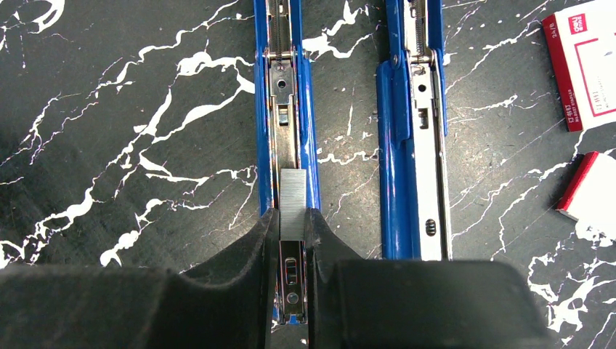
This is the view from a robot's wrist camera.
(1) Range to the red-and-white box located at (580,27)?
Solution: 17.5 centimeters
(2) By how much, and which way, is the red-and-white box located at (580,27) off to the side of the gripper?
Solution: Right: 16.1 centimeters
